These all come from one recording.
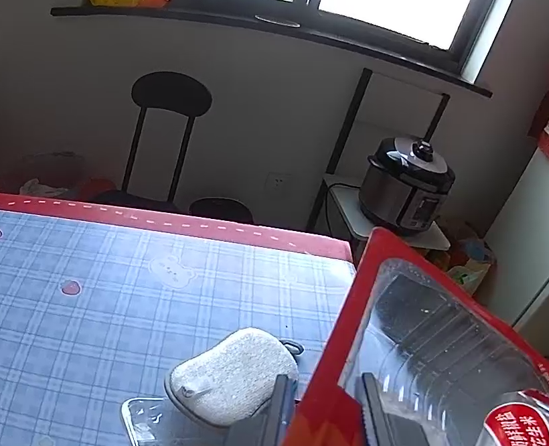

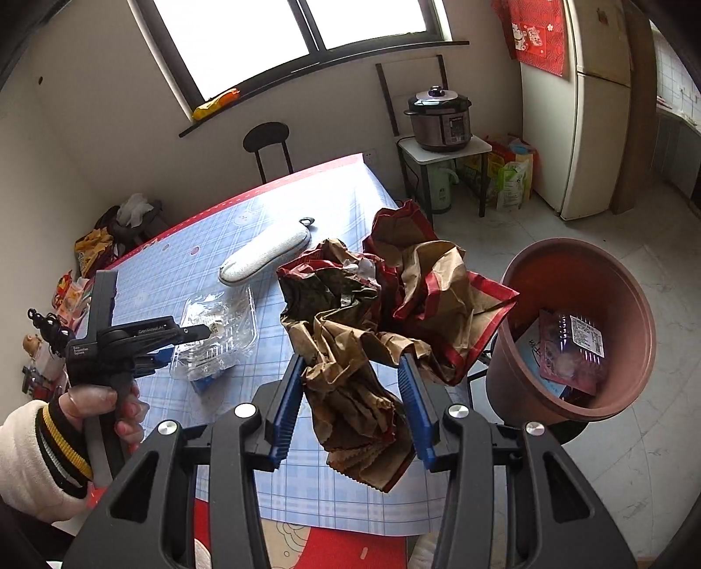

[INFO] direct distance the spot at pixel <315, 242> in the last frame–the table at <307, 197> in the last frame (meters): 0.15
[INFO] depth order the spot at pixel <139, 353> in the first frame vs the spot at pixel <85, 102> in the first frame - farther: spot at pixel <85, 102> in the first frame
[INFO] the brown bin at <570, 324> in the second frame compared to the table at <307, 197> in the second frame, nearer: brown bin
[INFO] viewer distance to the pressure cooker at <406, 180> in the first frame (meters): 1.20
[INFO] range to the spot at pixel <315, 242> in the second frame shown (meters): 0.41
